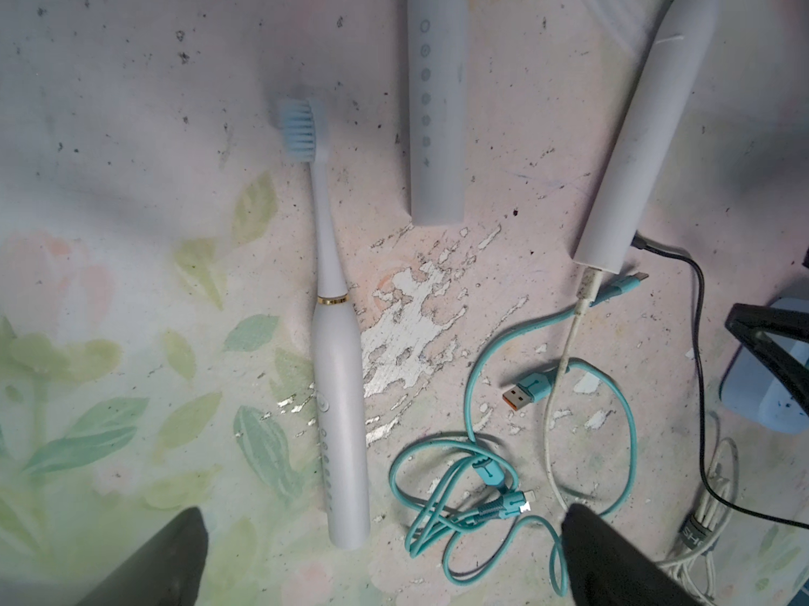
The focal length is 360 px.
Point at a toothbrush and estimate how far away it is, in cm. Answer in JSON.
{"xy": [303, 115], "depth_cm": 13.7}
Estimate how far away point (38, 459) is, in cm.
16.0
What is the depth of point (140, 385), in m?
0.164
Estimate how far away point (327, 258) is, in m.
0.159
